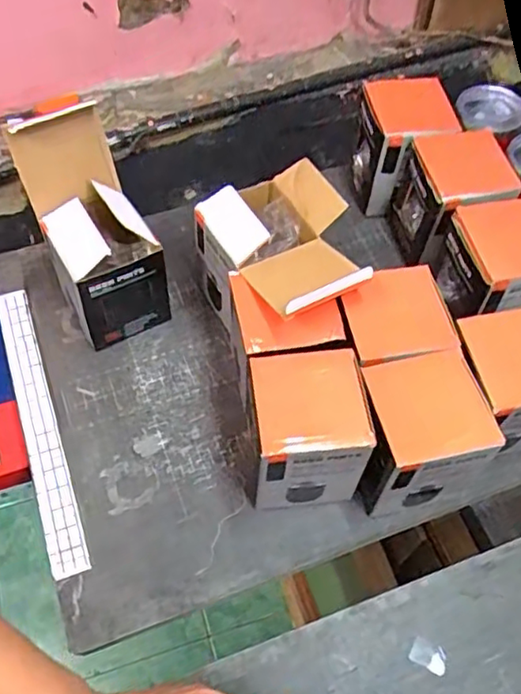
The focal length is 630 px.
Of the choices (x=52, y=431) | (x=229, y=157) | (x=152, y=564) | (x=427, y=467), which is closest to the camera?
(x=427, y=467)

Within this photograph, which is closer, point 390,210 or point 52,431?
point 52,431

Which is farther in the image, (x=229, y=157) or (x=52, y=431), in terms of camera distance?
(x=229, y=157)

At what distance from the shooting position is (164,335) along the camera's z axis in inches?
26.66

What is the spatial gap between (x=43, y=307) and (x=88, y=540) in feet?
0.879

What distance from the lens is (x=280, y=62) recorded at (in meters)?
1.104

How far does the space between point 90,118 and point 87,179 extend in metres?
0.057

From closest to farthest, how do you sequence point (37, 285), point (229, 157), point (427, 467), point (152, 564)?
point (427, 467), point (152, 564), point (37, 285), point (229, 157)

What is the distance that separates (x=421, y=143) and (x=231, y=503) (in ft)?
1.401

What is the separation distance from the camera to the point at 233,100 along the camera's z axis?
1037 millimetres

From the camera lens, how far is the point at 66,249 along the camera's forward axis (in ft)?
2.094

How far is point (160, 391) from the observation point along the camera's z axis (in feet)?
2.110

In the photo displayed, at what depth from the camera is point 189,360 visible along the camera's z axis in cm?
66.1

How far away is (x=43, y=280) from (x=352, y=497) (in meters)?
0.410

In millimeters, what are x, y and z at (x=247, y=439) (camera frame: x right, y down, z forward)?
(-13, 91, 617)

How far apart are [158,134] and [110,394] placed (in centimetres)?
55.1

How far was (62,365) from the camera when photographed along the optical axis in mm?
652

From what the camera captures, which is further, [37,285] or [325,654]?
[37,285]

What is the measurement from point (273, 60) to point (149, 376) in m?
0.698

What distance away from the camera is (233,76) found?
109.5 centimetres

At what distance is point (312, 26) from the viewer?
107.1 centimetres

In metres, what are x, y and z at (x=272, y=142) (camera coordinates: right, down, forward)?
(0.021, -0.362, 1.128)

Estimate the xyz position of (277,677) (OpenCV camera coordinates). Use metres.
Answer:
(0.014, 0.265, 0.506)
